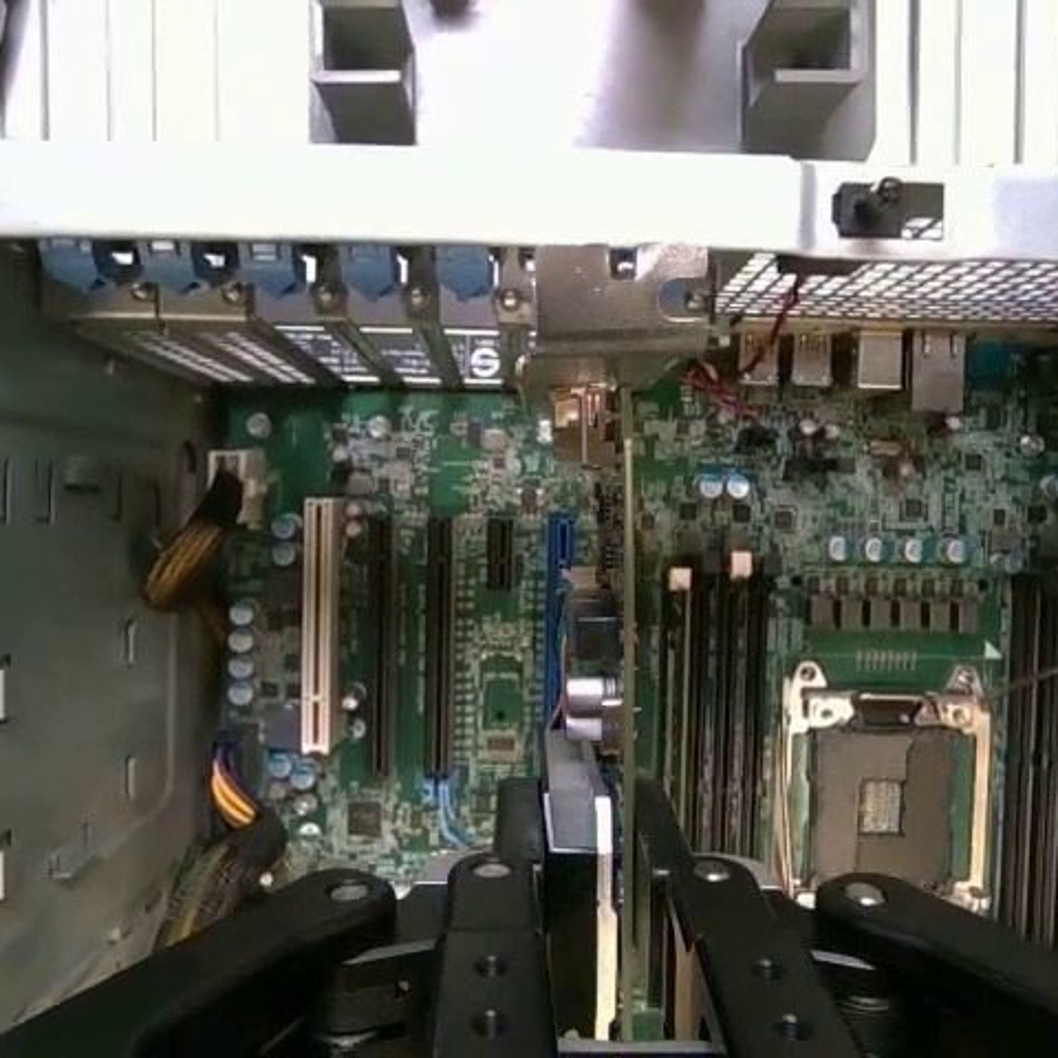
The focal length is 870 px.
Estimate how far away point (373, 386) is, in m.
0.301
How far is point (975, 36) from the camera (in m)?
0.320
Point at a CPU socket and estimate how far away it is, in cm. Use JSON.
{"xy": [889, 785], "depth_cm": 30.4}
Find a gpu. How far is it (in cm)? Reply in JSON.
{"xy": [600, 726], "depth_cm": 14.5}
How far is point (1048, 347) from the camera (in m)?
0.287
